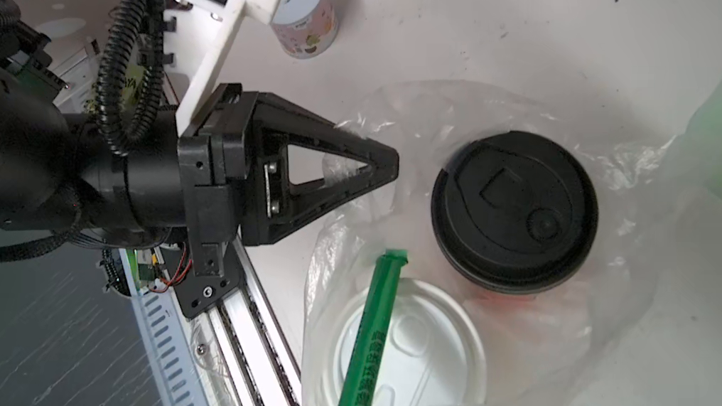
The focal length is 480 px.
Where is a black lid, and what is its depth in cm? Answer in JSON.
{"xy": [513, 201], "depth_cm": 26.1}
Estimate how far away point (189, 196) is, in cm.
20.6
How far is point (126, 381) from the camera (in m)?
0.483
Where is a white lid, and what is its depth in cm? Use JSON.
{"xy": [300, 0], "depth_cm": 51.7}
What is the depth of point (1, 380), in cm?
52.3
